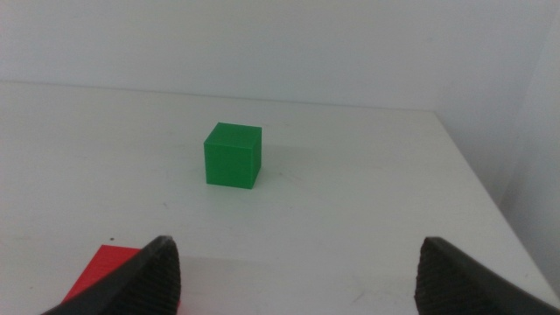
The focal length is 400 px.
**Question:** Could you estimate how far the green cube is from the camera? (Unit: cm)
**Answer:** Depth: 39.5 centimetres.

**Question:** Whether the green cube is to the gripper's right.
**Answer:** No

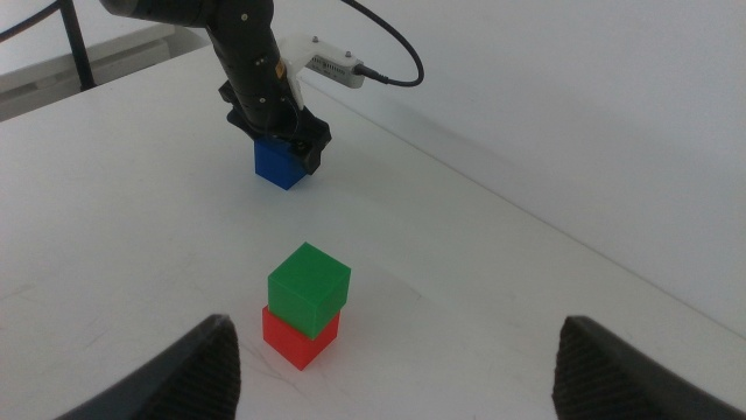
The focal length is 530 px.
**Question:** Could you estimate how far the green cube at pixel [309, 286] is from the camera? (Unit: cm)
**Answer:** Depth: 42.4 centimetres.

**Question:** Whether the green cube at pixel [309, 286] is to the gripper's right.
**Answer:** No

